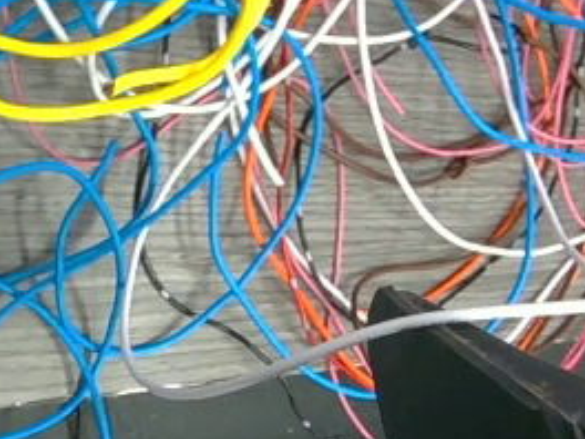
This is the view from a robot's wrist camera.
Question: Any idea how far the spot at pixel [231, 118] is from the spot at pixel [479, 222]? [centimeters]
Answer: Straight line: 10.4 centimeters.

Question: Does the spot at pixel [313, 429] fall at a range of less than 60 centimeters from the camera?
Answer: Yes

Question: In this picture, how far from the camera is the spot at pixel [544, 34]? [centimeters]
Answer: The camera is 29.0 centimeters from the spot at pixel [544, 34].

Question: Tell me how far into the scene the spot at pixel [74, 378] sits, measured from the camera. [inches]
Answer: I'd say 8.1 inches.

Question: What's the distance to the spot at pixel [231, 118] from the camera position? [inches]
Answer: It's roughly 8.5 inches from the lens.

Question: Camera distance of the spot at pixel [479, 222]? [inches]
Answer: Estimated at 11.3 inches.

